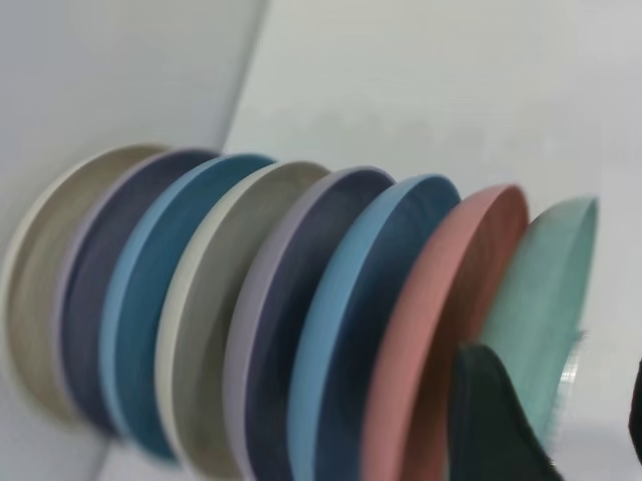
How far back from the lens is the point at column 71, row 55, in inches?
15.9 in, roughly.
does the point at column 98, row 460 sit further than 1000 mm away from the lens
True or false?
False.
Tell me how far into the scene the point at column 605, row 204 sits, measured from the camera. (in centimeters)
42.5 cm.
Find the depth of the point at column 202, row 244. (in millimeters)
Depth: 287 mm.
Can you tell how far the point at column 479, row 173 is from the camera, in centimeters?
Roughly 45.8 cm.
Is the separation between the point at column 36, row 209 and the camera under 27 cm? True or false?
False.
